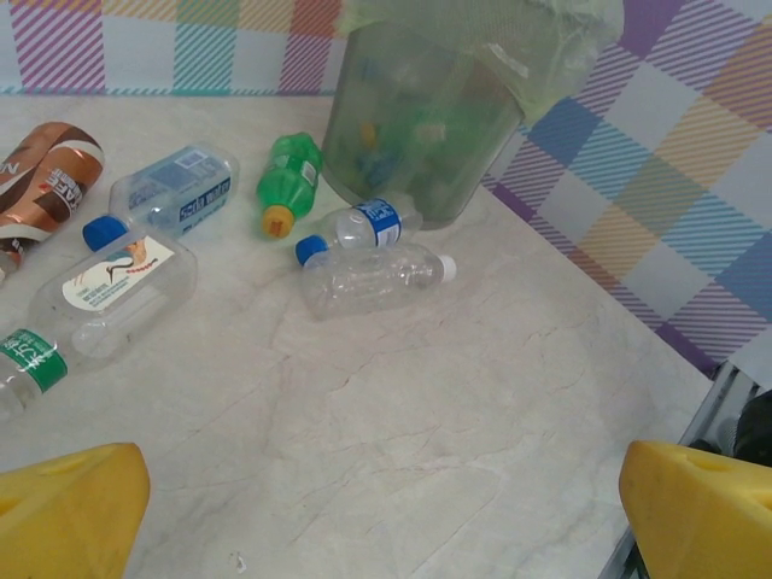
If this photo were flipped horizontally, which side of the white cap at (x=449, y=264) would the green bottle at (x=287, y=183) appear on, right or left?
Right.
In a mirror-image copy of the picture, is the white cap at (x=449, y=264) farther right than the green bottle at (x=287, y=183)?
No.
